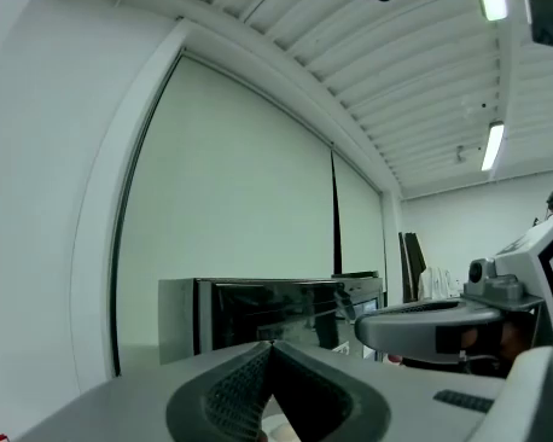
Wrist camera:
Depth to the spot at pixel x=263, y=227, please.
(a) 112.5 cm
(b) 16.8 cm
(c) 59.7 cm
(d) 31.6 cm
(a)

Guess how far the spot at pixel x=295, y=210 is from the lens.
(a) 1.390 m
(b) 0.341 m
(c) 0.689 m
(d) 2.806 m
(a)

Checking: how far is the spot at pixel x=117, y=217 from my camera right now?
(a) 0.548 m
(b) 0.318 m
(a)

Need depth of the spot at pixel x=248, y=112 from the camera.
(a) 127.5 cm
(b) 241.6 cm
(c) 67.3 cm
(a)

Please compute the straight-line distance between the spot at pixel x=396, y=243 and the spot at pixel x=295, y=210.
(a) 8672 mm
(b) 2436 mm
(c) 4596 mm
(b)

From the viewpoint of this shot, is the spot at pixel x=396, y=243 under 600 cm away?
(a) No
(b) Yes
(b)

